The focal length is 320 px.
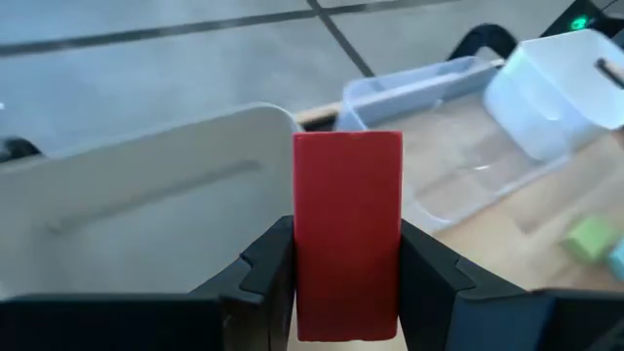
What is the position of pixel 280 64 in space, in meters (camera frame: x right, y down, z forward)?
(-0.171, -0.573, 1.595)

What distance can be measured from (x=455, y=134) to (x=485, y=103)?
0.08 meters

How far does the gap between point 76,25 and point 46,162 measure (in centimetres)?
170.3

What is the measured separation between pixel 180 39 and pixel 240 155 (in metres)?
1.54

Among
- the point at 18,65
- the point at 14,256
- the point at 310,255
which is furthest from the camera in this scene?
the point at 18,65

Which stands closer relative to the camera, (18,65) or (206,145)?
(206,145)

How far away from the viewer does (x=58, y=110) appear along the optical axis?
47.17 inches

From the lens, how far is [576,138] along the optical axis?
343mm

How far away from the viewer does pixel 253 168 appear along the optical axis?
276 millimetres

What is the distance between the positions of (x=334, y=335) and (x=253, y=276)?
0.04 meters

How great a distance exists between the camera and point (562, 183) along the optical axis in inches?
14.99

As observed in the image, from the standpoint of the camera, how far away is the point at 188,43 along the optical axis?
1520 millimetres

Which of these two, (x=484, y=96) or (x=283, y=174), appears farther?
(x=484, y=96)

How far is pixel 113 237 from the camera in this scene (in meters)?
0.23

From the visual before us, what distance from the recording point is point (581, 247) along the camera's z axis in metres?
0.32

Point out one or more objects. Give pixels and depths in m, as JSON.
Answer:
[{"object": "beige bin", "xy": [146, 214], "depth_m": 0.242}]

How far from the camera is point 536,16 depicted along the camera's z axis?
254.0cm

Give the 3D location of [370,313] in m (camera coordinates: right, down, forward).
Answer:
(0.016, 0.038, 0.090)
